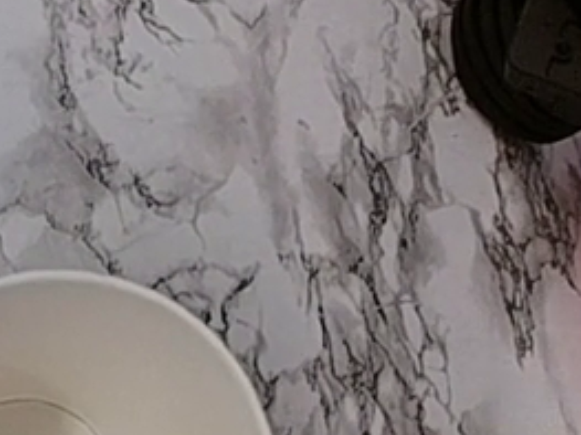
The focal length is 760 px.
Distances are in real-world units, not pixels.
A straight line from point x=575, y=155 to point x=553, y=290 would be 85 mm long.
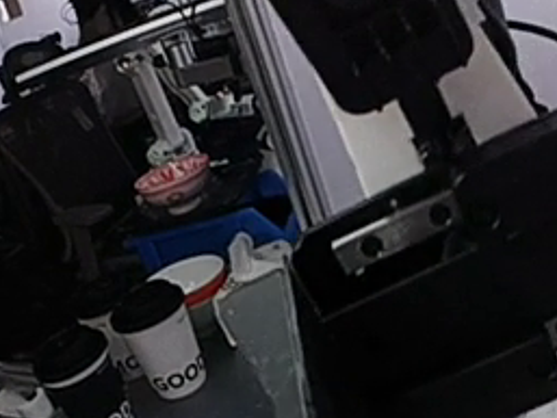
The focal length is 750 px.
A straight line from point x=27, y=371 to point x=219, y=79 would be 656 mm long.
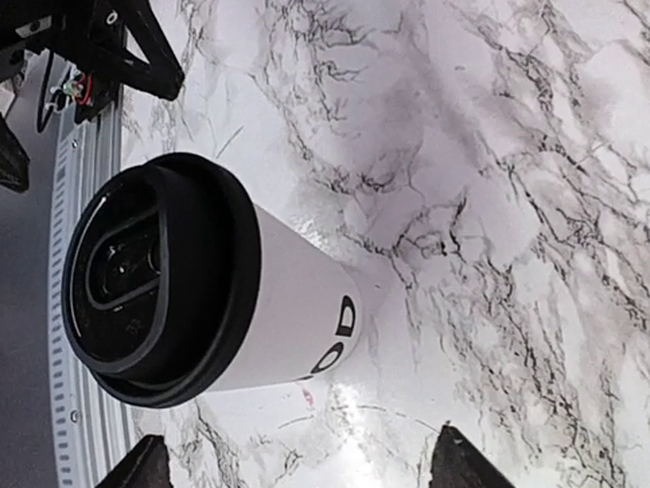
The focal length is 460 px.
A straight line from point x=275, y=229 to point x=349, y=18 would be 193 mm long.
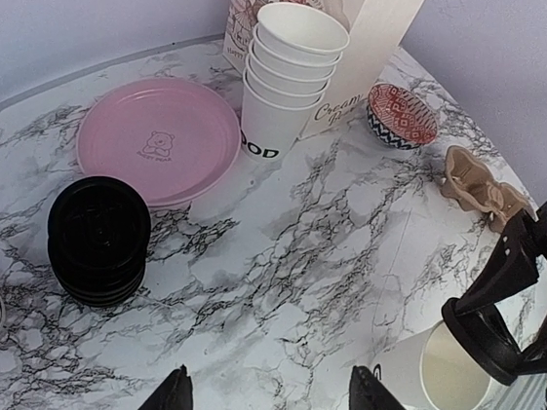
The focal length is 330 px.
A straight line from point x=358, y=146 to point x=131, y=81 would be 347 mm long.
